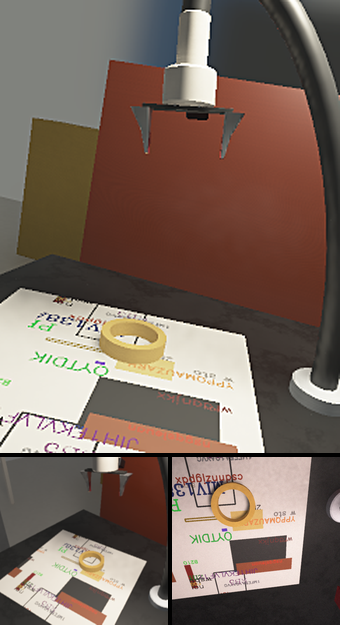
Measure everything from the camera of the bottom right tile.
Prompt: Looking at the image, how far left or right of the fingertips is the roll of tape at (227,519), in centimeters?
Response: Just about 7.4 centimeters left.

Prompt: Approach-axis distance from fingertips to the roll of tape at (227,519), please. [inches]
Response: About 11.1 inches along the axis.

